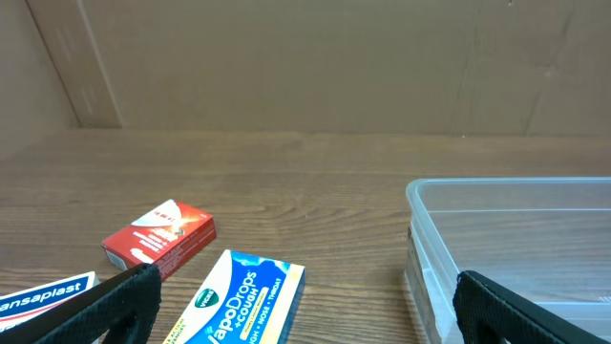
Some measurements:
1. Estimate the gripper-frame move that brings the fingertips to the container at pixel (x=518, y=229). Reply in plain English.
The hand-frame displacement from the fingertips to the container at pixel (x=518, y=229) is 22.4 centimetres right, 12.4 centimetres down and 19.4 centimetres forward.
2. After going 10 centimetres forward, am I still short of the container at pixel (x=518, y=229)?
Yes
